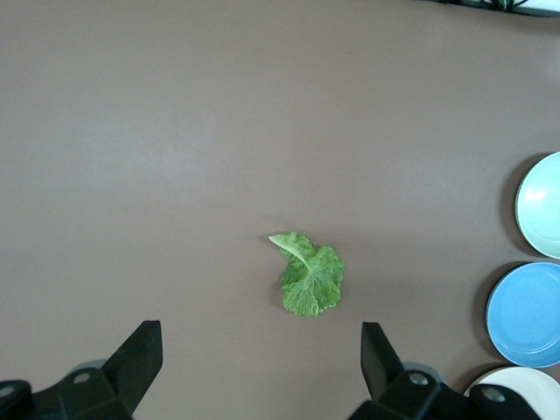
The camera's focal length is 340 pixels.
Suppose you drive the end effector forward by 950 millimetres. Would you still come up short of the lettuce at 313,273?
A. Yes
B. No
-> B.
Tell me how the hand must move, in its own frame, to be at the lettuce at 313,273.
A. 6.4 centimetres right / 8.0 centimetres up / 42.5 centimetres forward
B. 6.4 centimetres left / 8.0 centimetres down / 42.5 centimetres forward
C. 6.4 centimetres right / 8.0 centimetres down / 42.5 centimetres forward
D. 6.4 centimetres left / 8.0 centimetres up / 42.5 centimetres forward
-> C.
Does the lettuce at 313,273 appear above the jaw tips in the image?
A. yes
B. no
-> A.
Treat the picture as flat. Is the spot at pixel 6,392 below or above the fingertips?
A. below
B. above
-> A.
